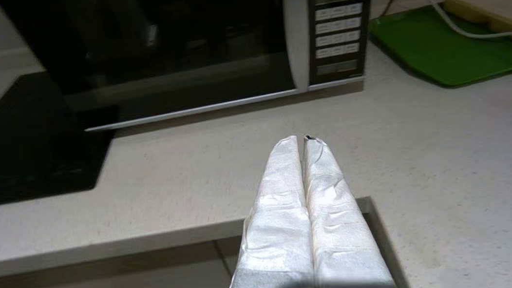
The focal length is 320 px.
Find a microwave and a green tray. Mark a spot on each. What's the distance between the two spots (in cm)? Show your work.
Microwave: pixel (154, 54), depth ~ 45.1 cm
Green tray: pixel (455, 60), depth ~ 57.5 cm
Offset in the image plane ~ 51.0 cm
Depth offset = 57.5 - 45.1 = 12.4 cm
Distance = sqrt(offset in the image plane**2 + depth offset**2) = sqrt(51.0**2 + 12.4**2) = 52.5 cm
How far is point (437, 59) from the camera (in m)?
0.583
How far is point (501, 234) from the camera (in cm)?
34.8
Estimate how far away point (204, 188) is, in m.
0.452
